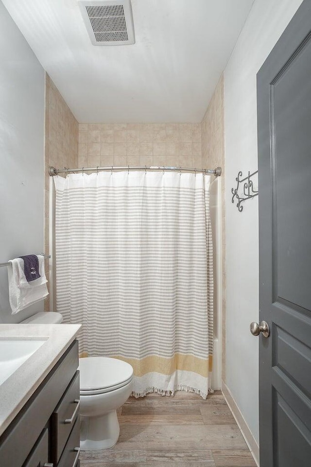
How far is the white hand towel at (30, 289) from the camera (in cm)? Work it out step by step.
Opposite edges: (17, 257), (16, 313)
Actual size ≈ 31.7 cm
Apparent size = √((17 - 16)² + (313 - 257)²) = 56 px
Focal length ≈ 260 px
Distance = focal length · actual size / apparent size = 260 · 31.7 / 56 = 147.2 cm
